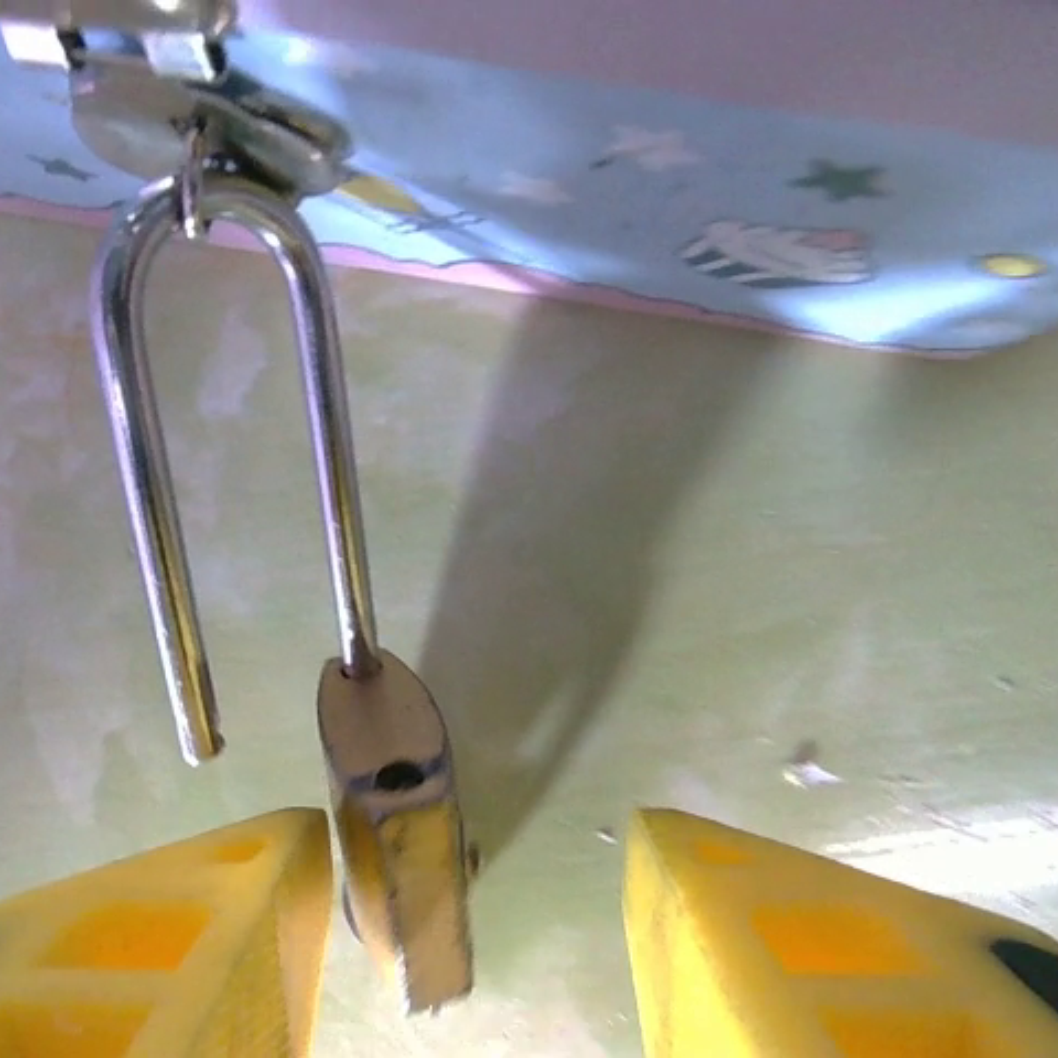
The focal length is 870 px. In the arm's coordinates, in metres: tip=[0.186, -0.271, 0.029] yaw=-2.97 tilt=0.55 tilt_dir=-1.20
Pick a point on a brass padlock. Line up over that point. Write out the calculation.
Brass padlock: at (397, 836)
Going straight down, the gripper lands at: (475, 799)
Gap right in the picture ≈ -0.006 m
Gap up in the picture ≈ -0.002 m
Picture right, in the arm's axes = (cos(yaw), sin(yaw)) = (cos(-2.97), sin(-2.97)) = (-0.985, -0.171)
Picture up, in the arm's axes = (-sin(yaw), cos(yaw)) = (0.171, -0.985)
Move = gap right × picture right + gap up × picture up = -0.006 × (-0.985, -0.171) + (-0.002) × (0.171, -0.985) = (0.006, 0.003) m
Target = tip + move = (0.186, -0.271) + (0.006, 0.003) = (0.192, -0.268) m
Distance to move = √(0.006² + 0.003²) = 0.007 m
Lined up before the move (within 0.02 m)? 0.007 < 0.02, so yes
